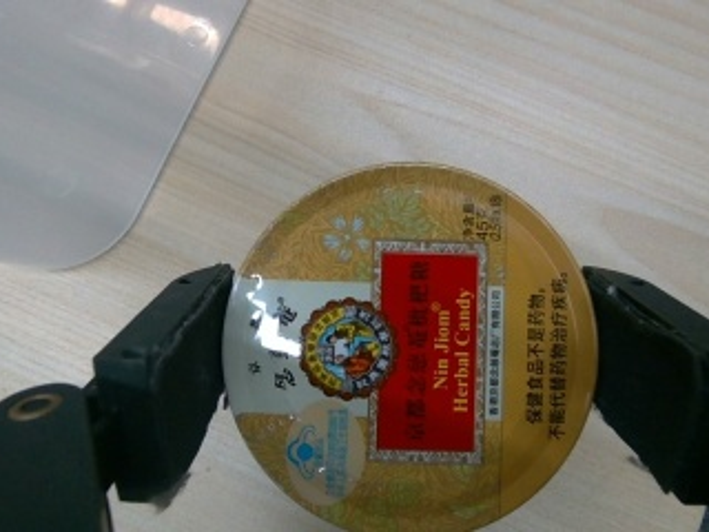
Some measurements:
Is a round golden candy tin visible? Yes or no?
Yes
